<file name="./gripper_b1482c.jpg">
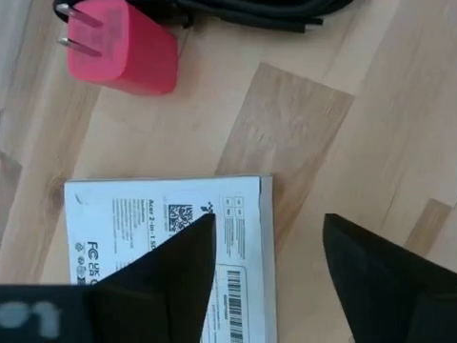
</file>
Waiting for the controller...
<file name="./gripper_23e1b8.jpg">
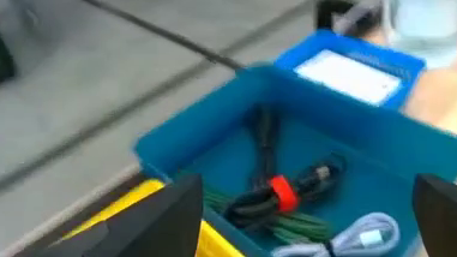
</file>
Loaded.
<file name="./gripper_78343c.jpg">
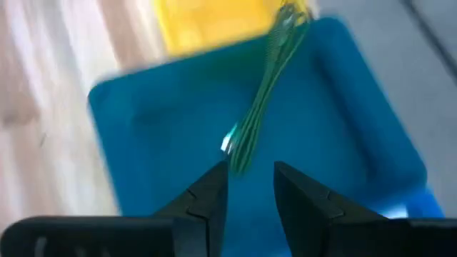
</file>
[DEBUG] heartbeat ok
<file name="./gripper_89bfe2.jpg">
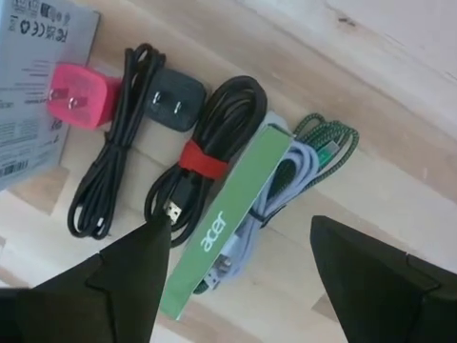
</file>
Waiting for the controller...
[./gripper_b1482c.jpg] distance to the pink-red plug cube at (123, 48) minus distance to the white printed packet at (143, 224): -0.9 inches
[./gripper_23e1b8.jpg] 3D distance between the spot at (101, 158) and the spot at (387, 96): 62.5 inches
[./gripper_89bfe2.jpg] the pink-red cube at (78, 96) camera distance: 7.2 inches
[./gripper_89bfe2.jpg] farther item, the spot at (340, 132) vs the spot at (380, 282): the spot at (340, 132)
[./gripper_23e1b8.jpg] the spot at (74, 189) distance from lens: 65.6 inches
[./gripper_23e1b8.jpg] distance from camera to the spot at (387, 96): 14.9 inches
